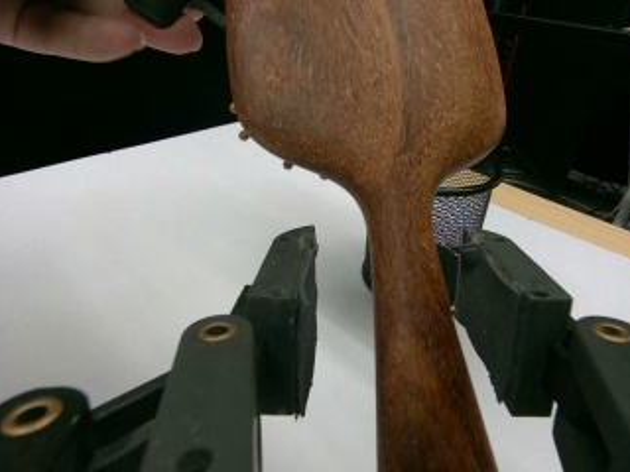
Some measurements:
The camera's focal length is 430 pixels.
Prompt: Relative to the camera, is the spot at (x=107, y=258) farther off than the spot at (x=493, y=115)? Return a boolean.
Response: True

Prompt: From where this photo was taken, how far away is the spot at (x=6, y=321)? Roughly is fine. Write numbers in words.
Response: Twenty-nine centimetres

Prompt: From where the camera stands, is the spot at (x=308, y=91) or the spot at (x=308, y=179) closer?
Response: The spot at (x=308, y=91)

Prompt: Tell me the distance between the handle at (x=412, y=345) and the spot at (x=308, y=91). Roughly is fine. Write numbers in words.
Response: Seven centimetres

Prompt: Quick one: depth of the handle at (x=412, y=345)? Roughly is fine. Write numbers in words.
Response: Nine centimetres

